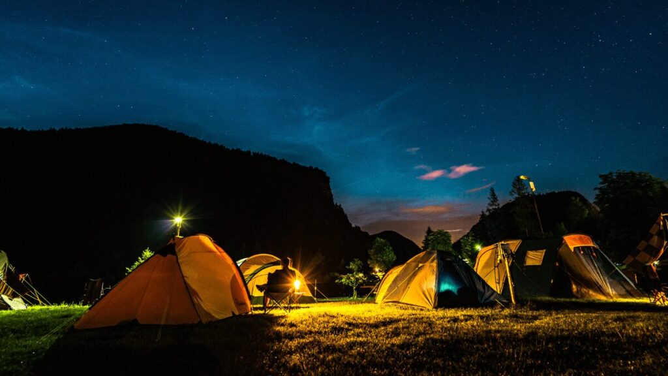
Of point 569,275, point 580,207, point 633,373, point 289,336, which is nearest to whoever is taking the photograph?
point 633,373

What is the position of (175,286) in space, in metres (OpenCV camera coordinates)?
(-4.02, 2.49, 7.61)

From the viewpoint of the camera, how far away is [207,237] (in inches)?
367

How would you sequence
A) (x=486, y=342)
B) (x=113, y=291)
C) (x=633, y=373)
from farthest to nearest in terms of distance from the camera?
(x=113, y=291) → (x=486, y=342) → (x=633, y=373)

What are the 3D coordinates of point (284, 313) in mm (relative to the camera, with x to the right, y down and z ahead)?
(-1691, 4234, 10188)

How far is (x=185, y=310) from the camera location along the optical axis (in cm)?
749

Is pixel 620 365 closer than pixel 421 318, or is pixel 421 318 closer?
pixel 620 365

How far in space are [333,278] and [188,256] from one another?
65.9 meters

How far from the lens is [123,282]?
755 cm

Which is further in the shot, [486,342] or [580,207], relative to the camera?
[580,207]

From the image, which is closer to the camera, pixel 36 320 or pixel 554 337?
pixel 554 337

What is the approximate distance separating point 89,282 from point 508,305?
2029 centimetres

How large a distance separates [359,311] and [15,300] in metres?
15.1

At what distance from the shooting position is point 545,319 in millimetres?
7031

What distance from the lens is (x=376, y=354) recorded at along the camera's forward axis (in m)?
4.39

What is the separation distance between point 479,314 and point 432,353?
4.57 metres

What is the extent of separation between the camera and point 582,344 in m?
4.66

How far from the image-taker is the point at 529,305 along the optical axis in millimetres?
9609

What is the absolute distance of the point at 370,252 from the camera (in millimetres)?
46875

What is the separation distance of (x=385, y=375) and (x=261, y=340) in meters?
2.86

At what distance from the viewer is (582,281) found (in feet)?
41.5

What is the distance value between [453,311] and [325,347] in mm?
5696

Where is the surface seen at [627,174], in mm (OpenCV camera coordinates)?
(28948, -1317, 29609)
